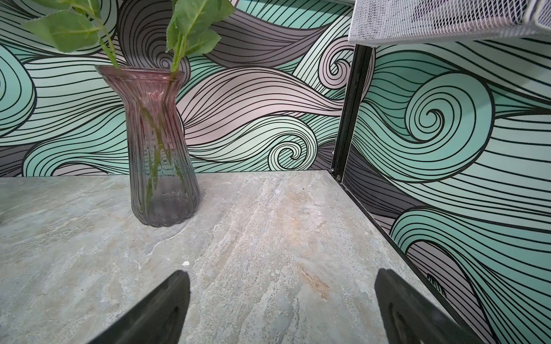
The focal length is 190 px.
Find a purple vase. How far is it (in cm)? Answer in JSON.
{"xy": [163, 181], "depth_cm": 29.1}
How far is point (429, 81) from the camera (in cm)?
30.5
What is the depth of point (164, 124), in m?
0.271
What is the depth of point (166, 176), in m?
0.292
